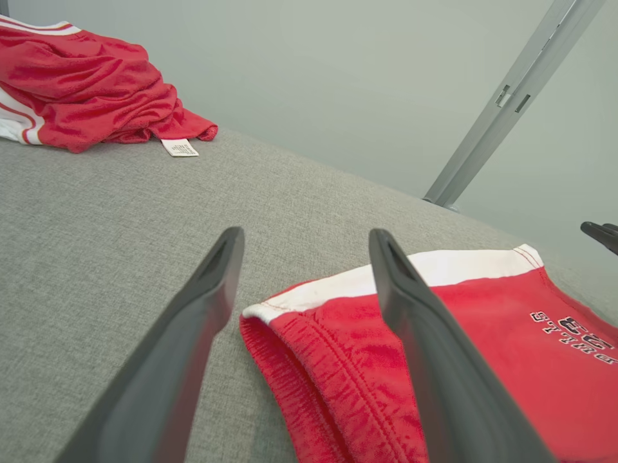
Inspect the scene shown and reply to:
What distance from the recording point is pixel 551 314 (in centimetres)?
26.8

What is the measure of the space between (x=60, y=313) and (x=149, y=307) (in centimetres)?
4.3

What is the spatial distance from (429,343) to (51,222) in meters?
0.227

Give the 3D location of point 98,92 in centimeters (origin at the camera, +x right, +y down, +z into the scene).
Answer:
(-17.5, -11.6, 24.7)

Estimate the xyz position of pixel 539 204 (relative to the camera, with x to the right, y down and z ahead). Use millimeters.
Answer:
(511, -61, 712)

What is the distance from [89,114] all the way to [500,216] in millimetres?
799

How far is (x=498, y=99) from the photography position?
59.1cm

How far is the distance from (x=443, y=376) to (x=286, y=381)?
9.9 cm

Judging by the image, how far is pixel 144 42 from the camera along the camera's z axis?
58.3 cm

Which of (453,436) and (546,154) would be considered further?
(546,154)

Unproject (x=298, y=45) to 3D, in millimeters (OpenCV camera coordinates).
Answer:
(-19, -342, 565)

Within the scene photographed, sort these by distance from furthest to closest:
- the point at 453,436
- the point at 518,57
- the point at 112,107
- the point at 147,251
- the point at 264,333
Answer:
the point at 518,57 > the point at 112,107 > the point at 147,251 > the point at 264,333 > the point at 453,436

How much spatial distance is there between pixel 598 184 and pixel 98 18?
3.505 ft

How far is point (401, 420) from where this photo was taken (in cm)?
12.1

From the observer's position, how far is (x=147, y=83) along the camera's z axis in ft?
0.936

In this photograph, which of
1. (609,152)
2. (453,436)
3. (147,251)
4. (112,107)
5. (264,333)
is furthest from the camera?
(609,152)

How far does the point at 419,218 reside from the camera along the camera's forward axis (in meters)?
0.354

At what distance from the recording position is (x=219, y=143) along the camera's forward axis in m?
0.340

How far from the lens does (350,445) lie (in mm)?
118

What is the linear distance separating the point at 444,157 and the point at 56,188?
0.659m

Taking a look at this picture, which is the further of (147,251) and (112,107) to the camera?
(112,107)

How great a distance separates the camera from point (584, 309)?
0.991 feet

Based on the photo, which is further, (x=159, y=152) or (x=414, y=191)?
(x=414, y=191)
